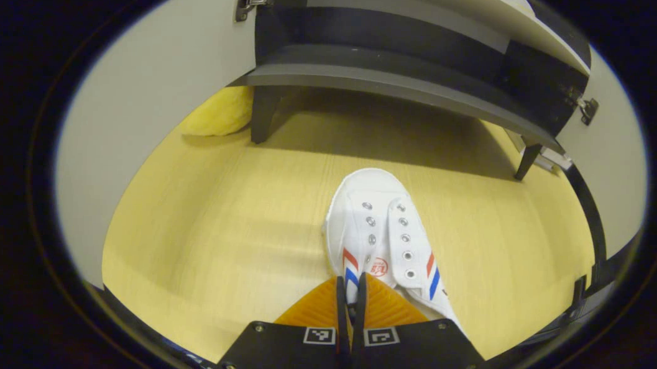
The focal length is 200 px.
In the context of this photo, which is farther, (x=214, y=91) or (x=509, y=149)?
(x=509, y=149)

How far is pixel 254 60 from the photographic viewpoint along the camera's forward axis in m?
0.171

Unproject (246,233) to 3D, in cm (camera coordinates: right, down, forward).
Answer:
(-9.1, 6.0, 19.9)

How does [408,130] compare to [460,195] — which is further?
[408,130]

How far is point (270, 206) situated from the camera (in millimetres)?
220

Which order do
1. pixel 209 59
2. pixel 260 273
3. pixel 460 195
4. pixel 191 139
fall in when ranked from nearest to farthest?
pixel 209 59 < pixel 260 273 < pixel 460 195 < pixel 191 139

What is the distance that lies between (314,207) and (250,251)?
90 millimetres

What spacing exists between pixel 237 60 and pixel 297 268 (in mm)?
239

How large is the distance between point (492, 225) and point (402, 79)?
0.244m

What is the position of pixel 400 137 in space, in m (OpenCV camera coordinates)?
(0.113, -0.085, 0.292)

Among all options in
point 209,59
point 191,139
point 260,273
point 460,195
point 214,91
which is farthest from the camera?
point 191,139

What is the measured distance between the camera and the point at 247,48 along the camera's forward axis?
146 mm

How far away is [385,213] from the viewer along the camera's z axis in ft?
0.559

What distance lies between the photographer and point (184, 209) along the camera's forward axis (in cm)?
21.2

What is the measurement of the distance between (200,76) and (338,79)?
12.7 centimetres

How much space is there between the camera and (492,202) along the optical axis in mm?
219

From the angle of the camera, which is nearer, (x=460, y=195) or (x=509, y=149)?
(x=460, y=195)

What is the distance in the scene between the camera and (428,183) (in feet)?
0.785

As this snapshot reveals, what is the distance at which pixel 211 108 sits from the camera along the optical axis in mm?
219

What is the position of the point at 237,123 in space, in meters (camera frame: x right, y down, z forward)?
(-0.138, -0.102, 0.263)

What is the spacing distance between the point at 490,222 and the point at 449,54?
0.395 metres

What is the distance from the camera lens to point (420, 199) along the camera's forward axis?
0.736ft

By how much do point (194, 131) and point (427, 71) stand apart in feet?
1.212
